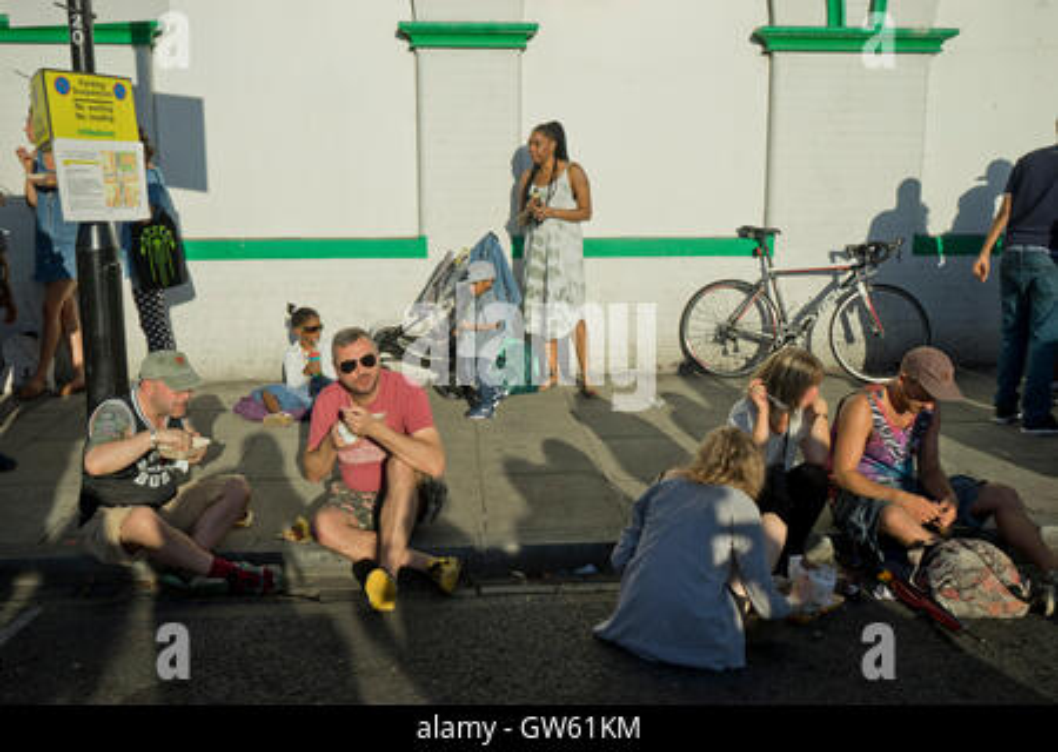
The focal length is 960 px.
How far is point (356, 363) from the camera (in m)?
4.600
